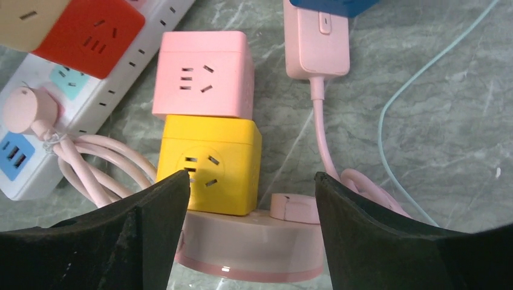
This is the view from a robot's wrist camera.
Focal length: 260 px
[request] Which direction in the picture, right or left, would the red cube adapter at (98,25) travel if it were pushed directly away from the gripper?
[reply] left
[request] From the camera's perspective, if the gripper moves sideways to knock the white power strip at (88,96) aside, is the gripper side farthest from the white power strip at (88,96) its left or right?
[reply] right
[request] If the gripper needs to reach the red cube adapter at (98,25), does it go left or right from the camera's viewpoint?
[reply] left
